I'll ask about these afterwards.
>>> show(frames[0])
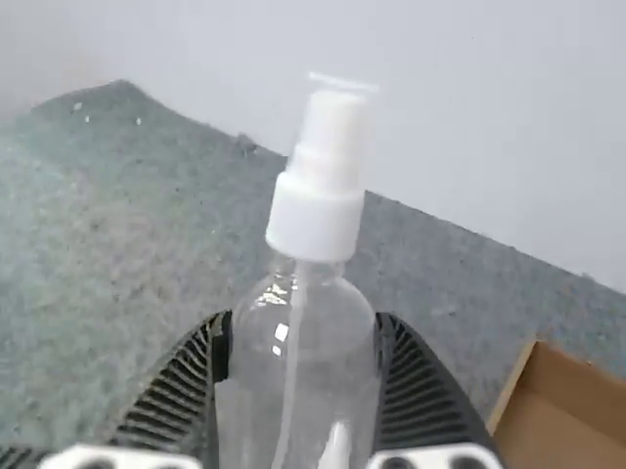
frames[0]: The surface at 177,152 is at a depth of 57.6cm.
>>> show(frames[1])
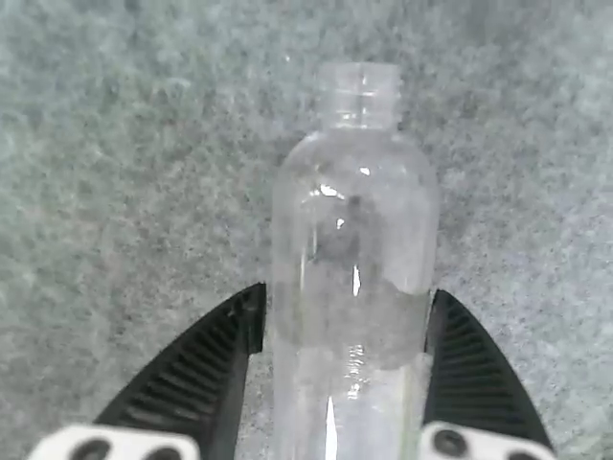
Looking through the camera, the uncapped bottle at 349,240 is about 12.9cm away.
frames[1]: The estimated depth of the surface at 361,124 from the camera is 12.5cm.
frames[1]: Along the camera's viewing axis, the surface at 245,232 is 13.3cm out.
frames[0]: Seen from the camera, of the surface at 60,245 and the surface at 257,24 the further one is the surface at 257,24.
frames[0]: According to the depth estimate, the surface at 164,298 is 39.9cm from the camera.
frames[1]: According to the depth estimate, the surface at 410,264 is 13.5cm from the camera.
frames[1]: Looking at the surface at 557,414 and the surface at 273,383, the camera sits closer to the surface at 273,383.
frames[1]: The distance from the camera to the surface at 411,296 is 13.8cm.
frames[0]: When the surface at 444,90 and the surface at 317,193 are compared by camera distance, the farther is the surface at 444,90.
